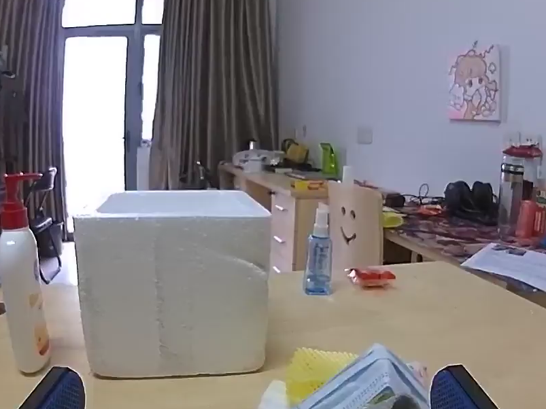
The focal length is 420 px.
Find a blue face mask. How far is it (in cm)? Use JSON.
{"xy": [354, 399], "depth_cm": 26.7}
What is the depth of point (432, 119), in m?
1.710
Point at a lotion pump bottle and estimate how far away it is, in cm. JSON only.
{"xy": [23, 277], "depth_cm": 35.5}
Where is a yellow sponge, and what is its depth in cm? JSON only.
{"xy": [313, 364], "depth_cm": 38.7}
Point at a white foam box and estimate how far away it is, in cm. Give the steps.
Position in the image: (173, 283)
Edge pixels: (77, 284), (268, 284)
Span in pixels = 268 - 77 = 191 px
Real span ~ 17.5 cm
Distance = focal length * real span / span in pixels = 420 * 17.5 / 191 = 38.5 cm
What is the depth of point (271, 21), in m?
3.615
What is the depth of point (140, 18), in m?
3.450
